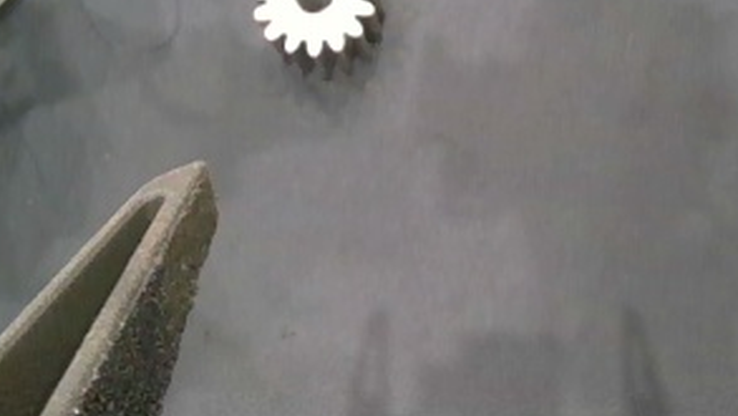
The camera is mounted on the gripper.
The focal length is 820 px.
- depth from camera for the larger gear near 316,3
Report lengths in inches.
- 13.6 inches.
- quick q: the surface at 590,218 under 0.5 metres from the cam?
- Yes.
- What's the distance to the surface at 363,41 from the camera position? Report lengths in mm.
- 334 millimetres.
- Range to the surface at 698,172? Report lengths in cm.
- 33.0 centimetres.
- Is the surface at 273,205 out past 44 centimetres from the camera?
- No.
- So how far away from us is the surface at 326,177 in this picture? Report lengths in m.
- 0.352 metres.
